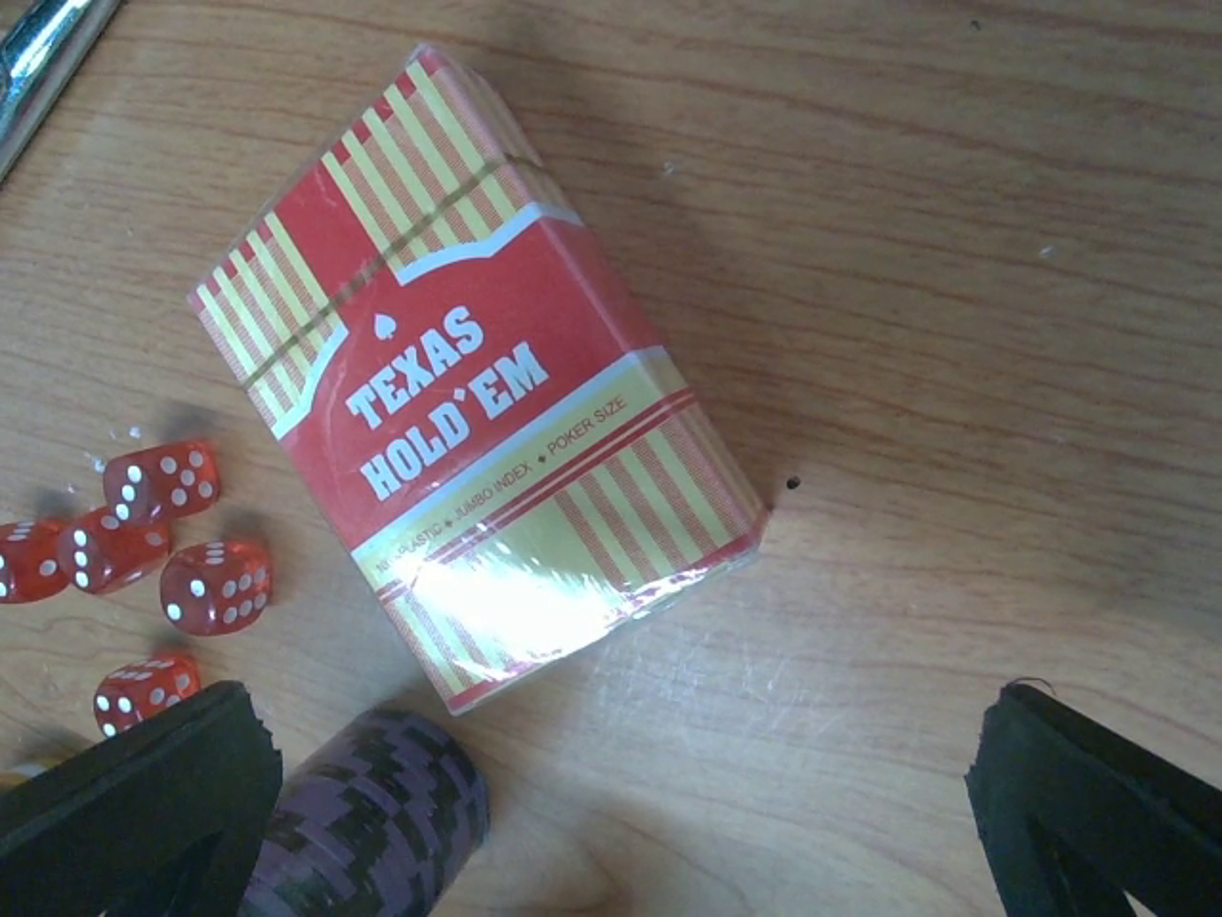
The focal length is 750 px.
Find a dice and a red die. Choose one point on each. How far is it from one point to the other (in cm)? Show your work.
Dice: pixel (214, 583), depth ≈ 15.3 cm
Red die: pixel (31, 577), depth ≈ 17.5 cm
Offset in the image plane ≈ 5.5 cm
Depth offset = 17.5 − 15.3 = 2.2 cm
Total distance = √(offset in the image plane² + depth offset²) = √(5.5² + 2.2²) = 5.9 cm
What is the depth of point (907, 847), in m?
0.133
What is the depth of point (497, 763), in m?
0.157
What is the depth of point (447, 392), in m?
0.120
